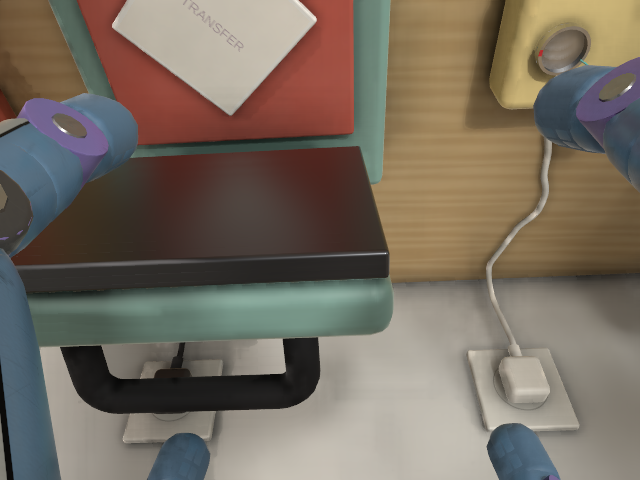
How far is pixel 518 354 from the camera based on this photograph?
0.45 meters

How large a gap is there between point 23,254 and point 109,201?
0.06m

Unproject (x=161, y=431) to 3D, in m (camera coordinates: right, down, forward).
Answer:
(-0.150, 0.181, 0.440)

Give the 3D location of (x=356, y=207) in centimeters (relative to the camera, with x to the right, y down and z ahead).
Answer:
(1.7, -1.5, 21.1)

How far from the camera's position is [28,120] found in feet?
0.34

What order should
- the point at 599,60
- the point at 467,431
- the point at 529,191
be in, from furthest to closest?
1. the point at 529,191
2. the point at 467,431
3. the point at 599,60

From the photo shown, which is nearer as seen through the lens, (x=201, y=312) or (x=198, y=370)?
(x=201, y=312)

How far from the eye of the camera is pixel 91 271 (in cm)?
17.5

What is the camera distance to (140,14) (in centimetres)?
28.5

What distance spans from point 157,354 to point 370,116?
34.7cm

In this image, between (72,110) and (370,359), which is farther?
(370,359)

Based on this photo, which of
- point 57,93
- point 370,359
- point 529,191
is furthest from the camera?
point 370,359

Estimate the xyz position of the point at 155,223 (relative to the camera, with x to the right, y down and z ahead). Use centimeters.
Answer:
(-7.3, -0.7, 20.7)

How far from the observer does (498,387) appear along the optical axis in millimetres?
451

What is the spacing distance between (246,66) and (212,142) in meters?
0.08

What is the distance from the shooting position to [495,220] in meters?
0.49

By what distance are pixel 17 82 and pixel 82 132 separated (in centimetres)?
34.2

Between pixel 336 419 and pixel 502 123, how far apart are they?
31.3 cm

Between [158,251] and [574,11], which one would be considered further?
[574,11]

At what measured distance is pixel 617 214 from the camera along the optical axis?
48.4cm

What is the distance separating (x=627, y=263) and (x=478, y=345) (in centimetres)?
20.9

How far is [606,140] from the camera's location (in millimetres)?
102

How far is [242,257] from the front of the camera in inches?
6.79
